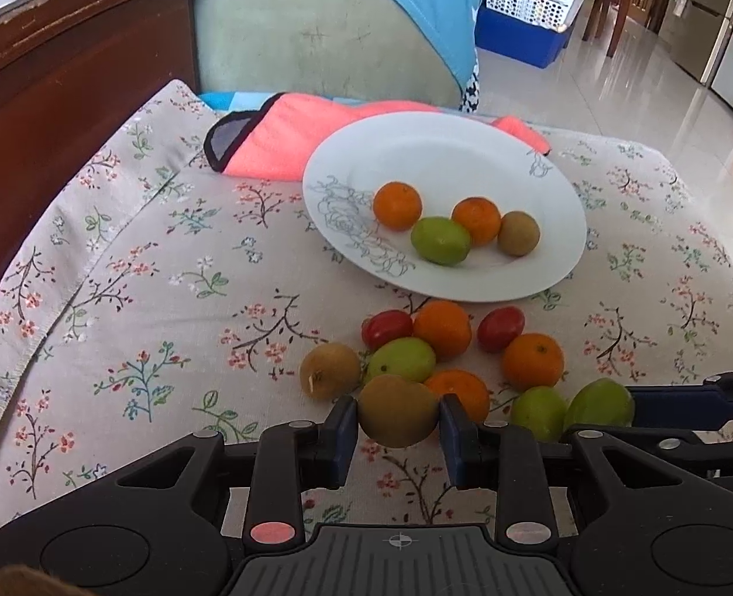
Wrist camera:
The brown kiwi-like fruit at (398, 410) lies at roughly 14.1 cm from the camera.
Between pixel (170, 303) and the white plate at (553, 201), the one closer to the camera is pixel (170, 303).
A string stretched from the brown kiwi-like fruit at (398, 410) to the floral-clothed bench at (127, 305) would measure 18.6 cm.
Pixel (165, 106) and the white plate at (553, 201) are 35.5 cm apart.
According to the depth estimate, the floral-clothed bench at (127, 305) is 23.7 cm from the camera.
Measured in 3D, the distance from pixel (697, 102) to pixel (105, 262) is 272.5 cm.
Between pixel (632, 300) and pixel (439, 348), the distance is 15.5 cm.
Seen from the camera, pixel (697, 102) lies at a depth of 174.3 cm.
